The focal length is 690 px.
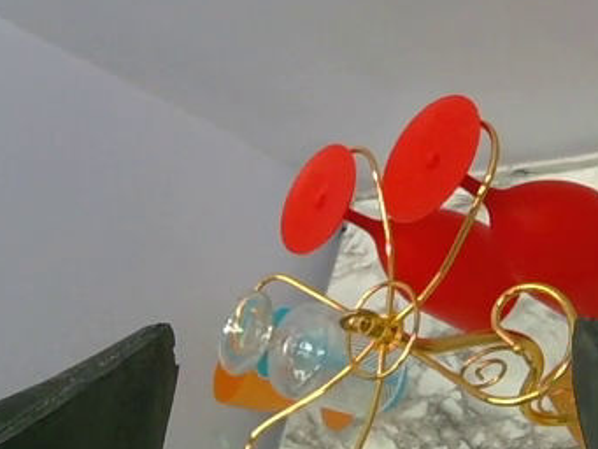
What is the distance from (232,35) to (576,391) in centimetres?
67.1

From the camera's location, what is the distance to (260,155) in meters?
1.043

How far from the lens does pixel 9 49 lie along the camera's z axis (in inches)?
34.31

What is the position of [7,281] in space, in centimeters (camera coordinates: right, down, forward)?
(-33.4, 6.7, 85.2)

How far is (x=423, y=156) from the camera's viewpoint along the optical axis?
37.4cm

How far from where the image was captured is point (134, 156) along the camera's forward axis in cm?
94.3

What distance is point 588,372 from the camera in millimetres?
129

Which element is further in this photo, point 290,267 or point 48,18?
point 290,267

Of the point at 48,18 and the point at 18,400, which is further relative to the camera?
the point at 48,18

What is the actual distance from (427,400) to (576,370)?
2.156 ft

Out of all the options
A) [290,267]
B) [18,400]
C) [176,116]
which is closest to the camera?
[18,400]

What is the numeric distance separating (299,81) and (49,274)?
38.0 centimetres

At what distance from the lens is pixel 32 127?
879 mm

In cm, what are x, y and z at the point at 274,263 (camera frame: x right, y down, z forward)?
(-3.4, 5.9, 104.2)

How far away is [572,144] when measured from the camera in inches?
28.59

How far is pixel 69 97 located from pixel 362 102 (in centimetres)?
36.9

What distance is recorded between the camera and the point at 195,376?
96.4 centimetres

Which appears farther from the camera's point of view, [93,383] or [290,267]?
[290,267]

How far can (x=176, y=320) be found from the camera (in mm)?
955

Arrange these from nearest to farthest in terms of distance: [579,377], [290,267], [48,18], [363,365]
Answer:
[579,377]
[363,365]
[48,18]
[290,267]

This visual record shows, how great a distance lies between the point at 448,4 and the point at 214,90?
0.392 meters

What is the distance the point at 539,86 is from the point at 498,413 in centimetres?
33.1

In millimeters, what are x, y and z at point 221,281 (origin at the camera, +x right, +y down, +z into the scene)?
(-106, 81, 995)
